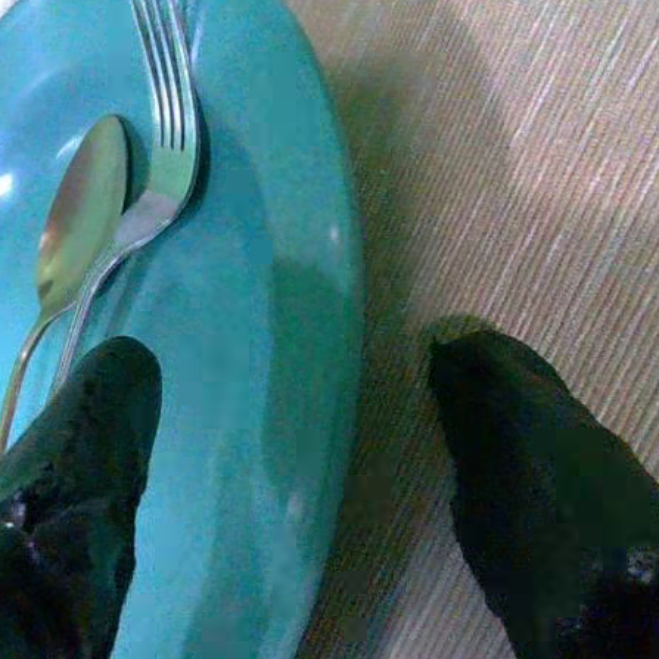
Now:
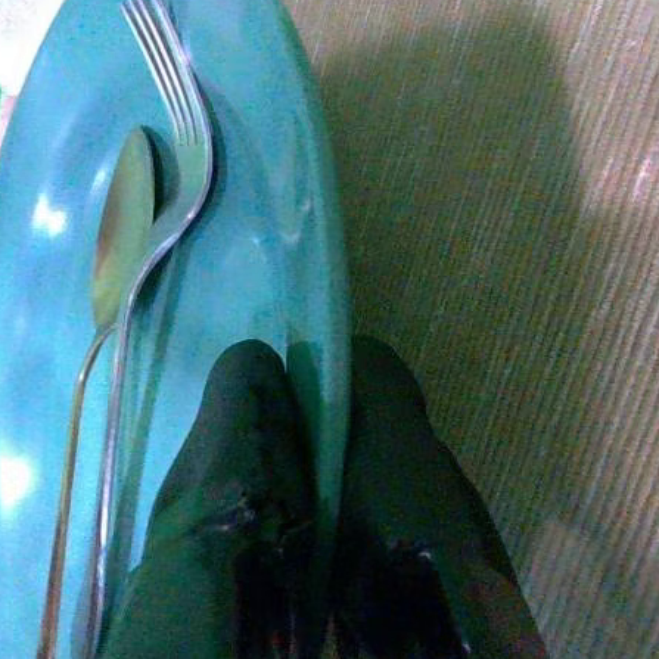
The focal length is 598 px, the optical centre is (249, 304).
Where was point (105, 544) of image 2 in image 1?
hidden
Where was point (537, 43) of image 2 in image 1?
[489, 119]
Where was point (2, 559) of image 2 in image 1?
out of view
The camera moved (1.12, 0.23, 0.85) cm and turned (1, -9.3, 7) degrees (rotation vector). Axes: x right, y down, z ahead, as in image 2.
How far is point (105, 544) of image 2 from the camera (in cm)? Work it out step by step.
Match in image 1: hidden, so can't triangulate
Estimated depth ≈ 14.2 cm
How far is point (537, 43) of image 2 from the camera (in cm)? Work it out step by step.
Match in image 1: (489, 119)
Lens distortion: small
With the camera's turn undone = (489, 119) rotated by (-1, 9.3, -7) degrees = (582, 80)
Disparity in x = 582 − 537 = 45 px
Pixels from centre = 582 − 249 = 333 px
Depth = (focal length × move right − pixels from centre × move ahead) / disparity = (598 × 1.12 − 333 × 0.85) / 45 = (669.76 − 283.05) / 45 = 386.71 / 45 = 8.6 cm
